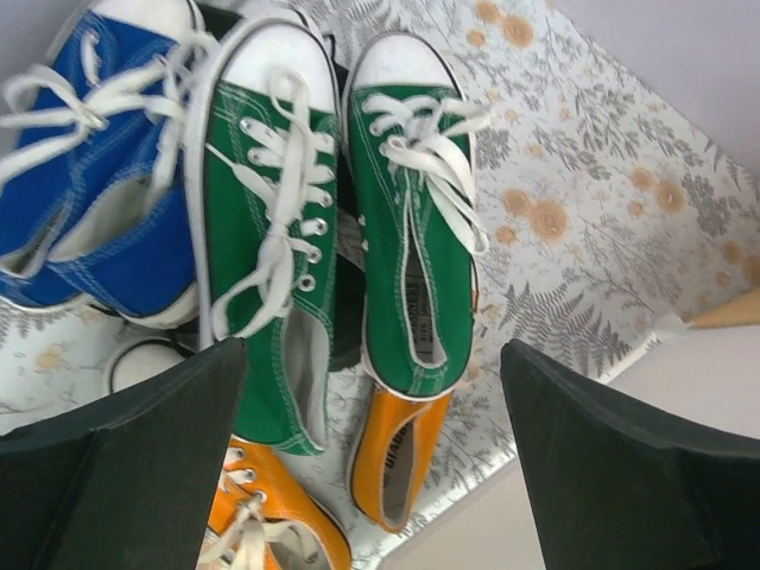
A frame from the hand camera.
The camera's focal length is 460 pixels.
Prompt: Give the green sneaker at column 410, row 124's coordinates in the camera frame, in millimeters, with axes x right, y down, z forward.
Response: (17, -104, 287)

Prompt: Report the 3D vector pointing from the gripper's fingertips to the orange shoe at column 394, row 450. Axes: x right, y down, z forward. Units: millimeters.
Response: (14, 113, 232)

